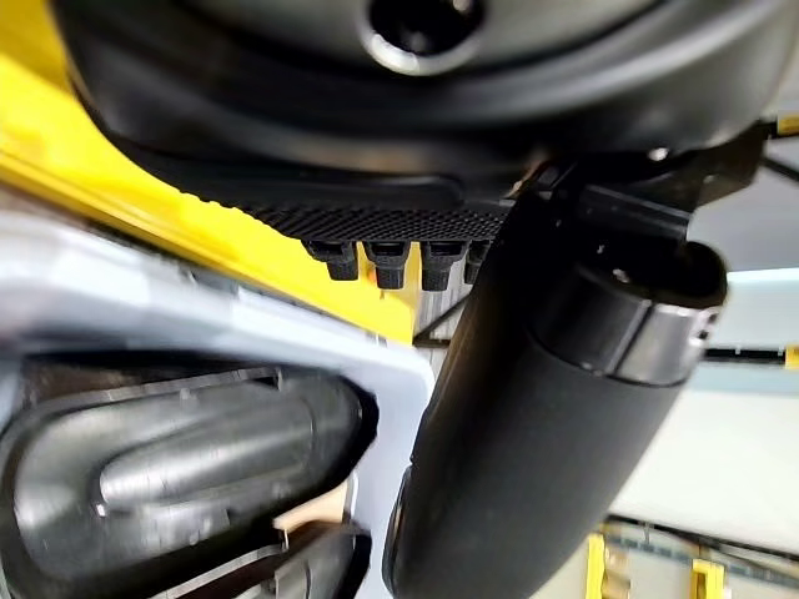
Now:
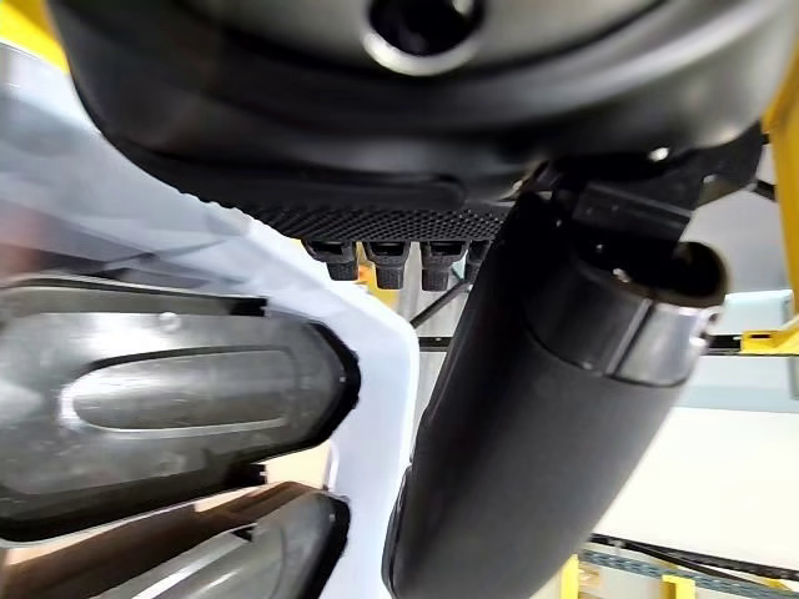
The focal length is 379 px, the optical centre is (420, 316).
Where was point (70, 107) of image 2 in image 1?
[8, 297]
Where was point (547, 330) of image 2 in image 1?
on the gripper
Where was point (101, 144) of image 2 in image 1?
[50, 310]
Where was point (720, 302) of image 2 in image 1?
on the gripper
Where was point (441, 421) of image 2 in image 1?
on the gripper
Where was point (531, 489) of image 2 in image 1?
on the gripper
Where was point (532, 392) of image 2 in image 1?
on the gripper
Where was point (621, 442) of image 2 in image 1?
on the gripper
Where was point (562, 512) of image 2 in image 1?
on the gripper
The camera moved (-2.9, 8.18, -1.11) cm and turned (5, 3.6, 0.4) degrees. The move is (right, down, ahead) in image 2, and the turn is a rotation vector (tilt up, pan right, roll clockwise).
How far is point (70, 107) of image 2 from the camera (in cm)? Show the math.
Same point in image 1: (8, 297)
Lens distortion: small
Corrected for the turn = (8, 297) rotated by (-5, -3.6, -0.4) degrees = (-48, 333)
Parallax in y = 333 − 107 = 226 px
Pixels from centre = 333 − 316 = 17 px
Depth = (focal length × move down − pixels from centre × move ahead) / parallax = (379 × 8.18 − 17 × (-1.11)) / 226 = (3100.22 − (-18.87)) / 226 = 3119.09 / 226 = 13.8 cm
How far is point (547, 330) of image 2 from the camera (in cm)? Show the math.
Same point in image 1: it moves with the camera, so can't triangulate
Depth ≈ 5.6 cm
